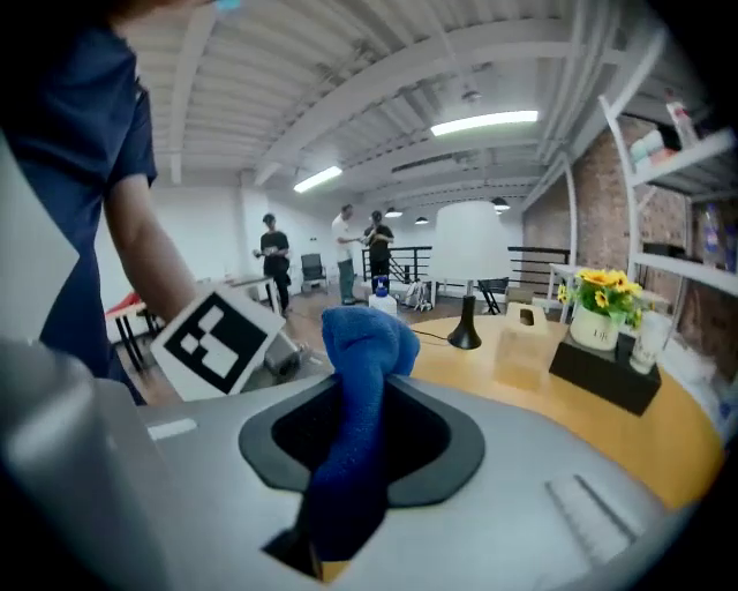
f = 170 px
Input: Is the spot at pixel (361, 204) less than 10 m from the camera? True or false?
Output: True
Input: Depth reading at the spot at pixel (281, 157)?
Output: 2.36 m
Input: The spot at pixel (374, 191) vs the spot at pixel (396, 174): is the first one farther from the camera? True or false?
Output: True
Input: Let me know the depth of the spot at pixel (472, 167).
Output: 3.00 m
